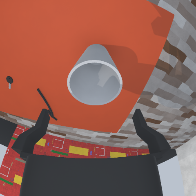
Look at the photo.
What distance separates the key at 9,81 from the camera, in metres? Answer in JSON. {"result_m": 0.241}
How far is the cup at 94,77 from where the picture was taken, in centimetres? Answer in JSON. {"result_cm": 19.0}
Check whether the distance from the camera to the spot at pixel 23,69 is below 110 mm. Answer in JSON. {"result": false}
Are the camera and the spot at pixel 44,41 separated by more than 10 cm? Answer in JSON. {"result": true}
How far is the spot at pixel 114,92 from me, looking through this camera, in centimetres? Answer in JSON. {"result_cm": 14.5}
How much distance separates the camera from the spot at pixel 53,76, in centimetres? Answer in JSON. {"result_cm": 24.1}
